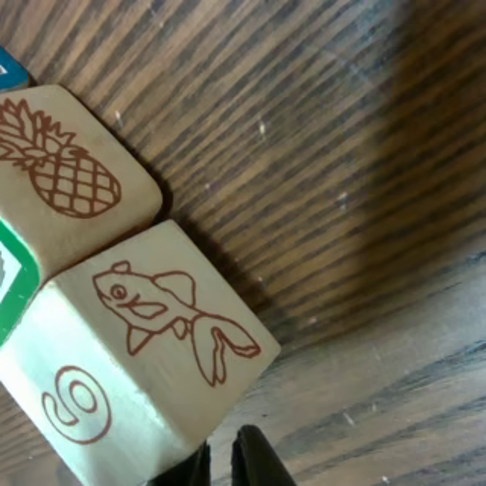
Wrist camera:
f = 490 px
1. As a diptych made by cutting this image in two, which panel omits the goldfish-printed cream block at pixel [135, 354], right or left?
right
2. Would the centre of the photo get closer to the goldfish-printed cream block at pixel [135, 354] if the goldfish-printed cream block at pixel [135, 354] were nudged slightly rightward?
yes
